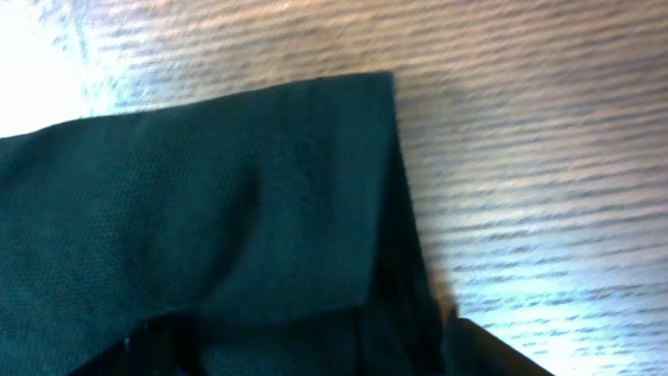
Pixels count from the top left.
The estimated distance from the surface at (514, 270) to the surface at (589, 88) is 1.8 inches.
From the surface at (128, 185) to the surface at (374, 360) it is 2.8 inches.
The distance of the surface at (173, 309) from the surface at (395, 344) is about 2.1 inches.
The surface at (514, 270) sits 3.7 inches from the camera.
